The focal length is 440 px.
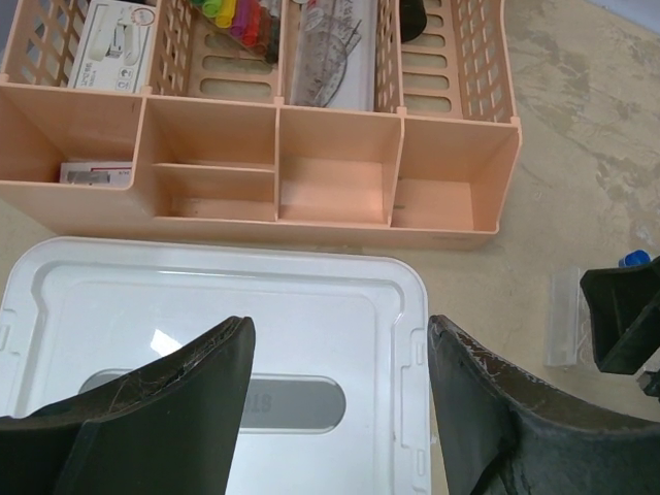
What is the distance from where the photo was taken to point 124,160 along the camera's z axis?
34.3 cm

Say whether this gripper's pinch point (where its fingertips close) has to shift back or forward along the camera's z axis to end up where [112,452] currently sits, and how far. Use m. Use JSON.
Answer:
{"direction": "back", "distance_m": 0.083}

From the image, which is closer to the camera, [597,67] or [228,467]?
[228,467]

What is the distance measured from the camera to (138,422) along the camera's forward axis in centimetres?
7.2

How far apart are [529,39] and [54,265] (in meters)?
0.464

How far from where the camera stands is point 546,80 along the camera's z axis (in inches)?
16.46

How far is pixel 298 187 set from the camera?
0.333 m

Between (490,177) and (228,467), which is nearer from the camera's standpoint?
(228,467)

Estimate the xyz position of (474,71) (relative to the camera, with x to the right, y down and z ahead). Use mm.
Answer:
(123, -149, 366)

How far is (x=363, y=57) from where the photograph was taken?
13.77 inches

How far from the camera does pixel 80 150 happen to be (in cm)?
33.3

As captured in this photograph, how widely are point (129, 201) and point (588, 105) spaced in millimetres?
413

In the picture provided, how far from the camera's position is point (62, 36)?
0.333 meters

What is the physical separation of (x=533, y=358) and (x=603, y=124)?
0.798 ft

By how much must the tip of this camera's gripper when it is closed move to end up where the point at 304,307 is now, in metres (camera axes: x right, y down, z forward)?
(-0.021, 0.017, 0.171)

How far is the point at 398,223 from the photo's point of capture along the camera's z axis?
35.7cm

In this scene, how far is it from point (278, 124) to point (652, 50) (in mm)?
430

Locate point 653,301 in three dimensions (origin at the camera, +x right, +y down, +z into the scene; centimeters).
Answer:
(15.6, 2.6, 20.0)

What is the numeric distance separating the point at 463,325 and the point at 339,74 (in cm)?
22.2

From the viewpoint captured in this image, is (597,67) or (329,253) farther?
(597,67)

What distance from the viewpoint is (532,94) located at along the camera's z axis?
412 millimetres

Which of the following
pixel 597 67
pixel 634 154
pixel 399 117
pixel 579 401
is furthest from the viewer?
pixel 597 67

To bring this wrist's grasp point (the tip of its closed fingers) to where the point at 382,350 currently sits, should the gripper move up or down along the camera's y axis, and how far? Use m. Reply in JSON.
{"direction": "down", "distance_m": 0.047}

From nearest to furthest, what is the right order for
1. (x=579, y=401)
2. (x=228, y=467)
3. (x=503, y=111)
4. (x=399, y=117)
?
(x=579, y=401), (x=228, y=467), (x=399, y=117), (x=503, y=111)

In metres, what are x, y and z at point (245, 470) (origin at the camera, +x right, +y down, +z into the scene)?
(-0.053, 0.142, 0.283)

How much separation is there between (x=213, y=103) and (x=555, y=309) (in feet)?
0.977

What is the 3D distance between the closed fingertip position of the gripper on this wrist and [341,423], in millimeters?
174
